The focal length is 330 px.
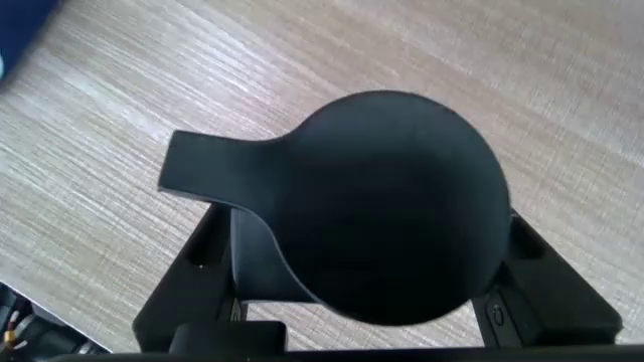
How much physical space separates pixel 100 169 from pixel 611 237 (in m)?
0.329

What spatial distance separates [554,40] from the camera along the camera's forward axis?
0.226 meters

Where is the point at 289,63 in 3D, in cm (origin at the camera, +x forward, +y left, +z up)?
(22.8, 2.2, 8.0)

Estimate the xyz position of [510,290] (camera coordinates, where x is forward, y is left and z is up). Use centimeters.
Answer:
(7.8, -4.5, -2.7)

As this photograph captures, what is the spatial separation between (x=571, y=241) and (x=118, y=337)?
0.923 feet

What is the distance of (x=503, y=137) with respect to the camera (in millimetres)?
216

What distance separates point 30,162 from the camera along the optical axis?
213 millimetres

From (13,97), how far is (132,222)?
0.123 m

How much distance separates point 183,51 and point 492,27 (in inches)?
8.54

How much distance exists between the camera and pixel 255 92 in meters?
0.224

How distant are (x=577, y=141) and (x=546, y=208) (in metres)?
0.051

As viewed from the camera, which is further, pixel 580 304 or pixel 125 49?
pixel 125 49

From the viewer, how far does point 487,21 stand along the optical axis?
22.9 centimetres

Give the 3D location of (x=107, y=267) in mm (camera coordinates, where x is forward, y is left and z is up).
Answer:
(197, 130, -55)

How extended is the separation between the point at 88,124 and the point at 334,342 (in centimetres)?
21.4

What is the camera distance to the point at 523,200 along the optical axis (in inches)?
8.21

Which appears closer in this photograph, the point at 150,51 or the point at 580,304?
the point at 580,304

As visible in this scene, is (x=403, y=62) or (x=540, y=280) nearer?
(x=540, y=280)

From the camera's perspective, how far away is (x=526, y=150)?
214 mm

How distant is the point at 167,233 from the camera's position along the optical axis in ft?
0.665

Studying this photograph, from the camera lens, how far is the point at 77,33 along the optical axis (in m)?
0.228
